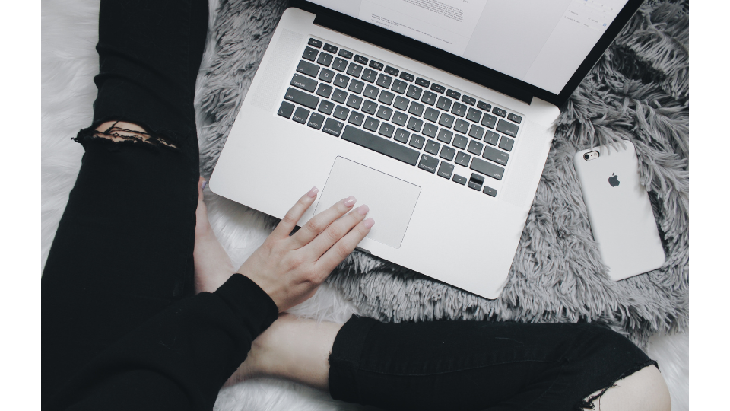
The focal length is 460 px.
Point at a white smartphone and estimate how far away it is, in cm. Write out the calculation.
Position in the image: (619, 209)
Endpoints: (599, 147), (639, 273)
Size in the image = sqrt((639 - 599)**2 + (273 - 147)**2) = 132 px
Real size ~ 15.9 cm
Distance = focal length * real size / size in the image = 460 * 15.9 / 132 = 55.4 cm
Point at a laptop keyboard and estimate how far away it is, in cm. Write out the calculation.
Position in the image: (401, 116)
Endpoints: (293, 75), (508, 155)
Size in the image = sqrt((508 - 293)**2 + (155 - 75)**2) = 229 px
Real size ~ 25.2 cm
Distance = focal length * real size / size in the image = 460 * 25.2 / 229 = 50.6 cm
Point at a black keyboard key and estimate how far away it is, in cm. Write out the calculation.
Position in the image: (380, 145)
Endpoints: (343, 132), (417, 159)
Size in the image = sqrt((417 - 343)**2 + (159 - 132)**2) = 79 px
Real size ~ 8.7 cm
Distance = focal length * real size / size in the image = 460 * 8.7 / 79 = 50.7 cm
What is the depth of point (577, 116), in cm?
54.4
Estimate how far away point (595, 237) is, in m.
0.554
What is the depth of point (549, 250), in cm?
54.3
